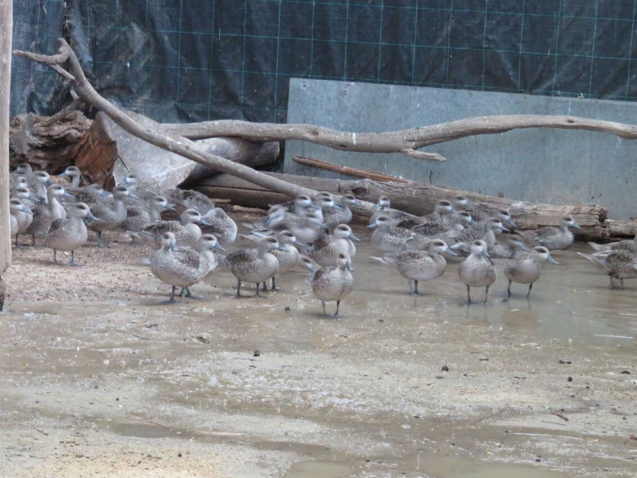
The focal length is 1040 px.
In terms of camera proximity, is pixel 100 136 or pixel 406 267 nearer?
pixel 406 267

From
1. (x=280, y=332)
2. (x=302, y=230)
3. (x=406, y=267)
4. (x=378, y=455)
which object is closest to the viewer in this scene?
(x=378, y=455)

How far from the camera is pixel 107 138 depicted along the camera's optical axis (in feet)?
46.5

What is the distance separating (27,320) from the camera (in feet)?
25.3

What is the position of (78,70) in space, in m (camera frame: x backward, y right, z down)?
(-13.19, -3.05, -2.15)

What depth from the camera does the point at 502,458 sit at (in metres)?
5.37

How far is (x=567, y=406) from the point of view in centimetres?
639

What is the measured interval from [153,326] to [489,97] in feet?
30.0

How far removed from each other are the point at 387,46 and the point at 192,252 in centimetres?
828

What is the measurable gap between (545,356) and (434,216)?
5439 mm

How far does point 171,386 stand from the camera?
20.9 ft

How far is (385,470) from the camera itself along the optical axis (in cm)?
512

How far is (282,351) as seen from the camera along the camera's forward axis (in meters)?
7.41

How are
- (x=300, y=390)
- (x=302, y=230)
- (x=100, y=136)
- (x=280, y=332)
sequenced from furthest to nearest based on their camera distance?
1. (x=100, y=136)
2. (x=302, y=230)
3. (x=280, y=332)
4. (x=300, y=390)

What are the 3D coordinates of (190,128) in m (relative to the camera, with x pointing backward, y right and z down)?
(-14.78, -1.82, -1.57)

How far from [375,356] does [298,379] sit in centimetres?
94

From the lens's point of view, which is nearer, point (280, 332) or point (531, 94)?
point (280, 332)

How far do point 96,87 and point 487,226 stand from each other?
7752mm

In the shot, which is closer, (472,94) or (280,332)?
(280,332)

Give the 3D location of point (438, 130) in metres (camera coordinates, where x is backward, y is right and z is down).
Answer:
(-14.57, 1.69, -1.51)

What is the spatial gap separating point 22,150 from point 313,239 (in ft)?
17.3

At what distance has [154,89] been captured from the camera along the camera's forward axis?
16941mm

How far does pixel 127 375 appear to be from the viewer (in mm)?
6524
